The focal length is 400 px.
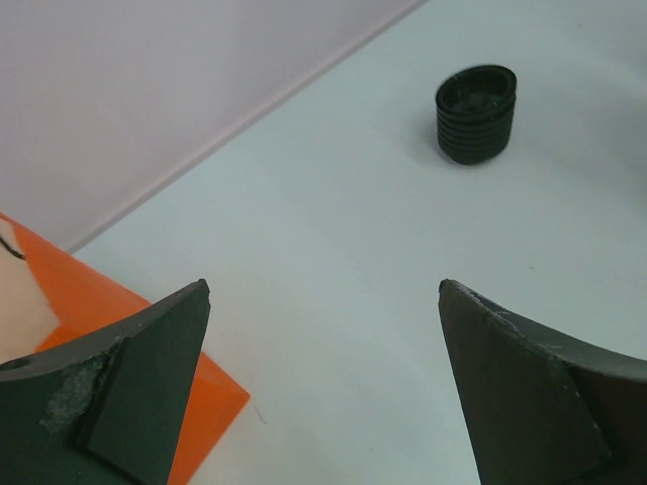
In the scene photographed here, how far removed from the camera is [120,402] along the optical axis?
0.087 meters

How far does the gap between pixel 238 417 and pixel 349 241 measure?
0.239m

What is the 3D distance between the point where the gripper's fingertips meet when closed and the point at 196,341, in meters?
0.048

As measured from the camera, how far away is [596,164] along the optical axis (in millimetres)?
467

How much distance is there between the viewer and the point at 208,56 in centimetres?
55.8

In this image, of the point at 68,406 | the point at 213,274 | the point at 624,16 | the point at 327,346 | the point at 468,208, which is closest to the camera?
the point at 68,406

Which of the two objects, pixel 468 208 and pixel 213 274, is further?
pixel 213 274

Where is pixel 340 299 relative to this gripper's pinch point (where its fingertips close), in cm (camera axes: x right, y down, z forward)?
(1.7, 4.5, 31.3)

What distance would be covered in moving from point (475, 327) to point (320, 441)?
13.10 inches

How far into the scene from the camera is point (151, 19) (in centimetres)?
49.0

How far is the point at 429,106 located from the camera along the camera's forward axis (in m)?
0.572

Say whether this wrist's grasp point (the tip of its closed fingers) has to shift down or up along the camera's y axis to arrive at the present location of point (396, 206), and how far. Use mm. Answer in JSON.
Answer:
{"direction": "up", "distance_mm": 68}

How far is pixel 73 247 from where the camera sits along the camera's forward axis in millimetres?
614

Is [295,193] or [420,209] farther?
[295,193]

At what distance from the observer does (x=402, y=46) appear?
0.647m

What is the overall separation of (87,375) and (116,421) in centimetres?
1.7

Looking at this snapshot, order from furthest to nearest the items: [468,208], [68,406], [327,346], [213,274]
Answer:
[213,274] → [468,208] → [327,346] → [68,406]

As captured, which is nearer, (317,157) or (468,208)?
(468,208)

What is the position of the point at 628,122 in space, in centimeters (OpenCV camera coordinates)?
(37.3, -15.2, 48.4)

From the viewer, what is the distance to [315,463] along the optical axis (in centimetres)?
38.6

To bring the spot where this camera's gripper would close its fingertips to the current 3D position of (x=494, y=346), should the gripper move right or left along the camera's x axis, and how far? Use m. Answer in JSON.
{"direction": "right", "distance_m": 0.045}

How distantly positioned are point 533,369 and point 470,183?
44.8cm

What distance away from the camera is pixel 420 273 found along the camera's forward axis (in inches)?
17.92

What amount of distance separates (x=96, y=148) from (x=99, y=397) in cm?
57.3

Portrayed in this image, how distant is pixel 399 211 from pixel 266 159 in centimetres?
22.6

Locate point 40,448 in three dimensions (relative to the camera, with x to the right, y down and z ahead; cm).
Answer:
(-4.7, 3.3, 6.4)

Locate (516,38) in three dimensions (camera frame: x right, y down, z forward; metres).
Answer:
(0.288, -0.315, 0.596)
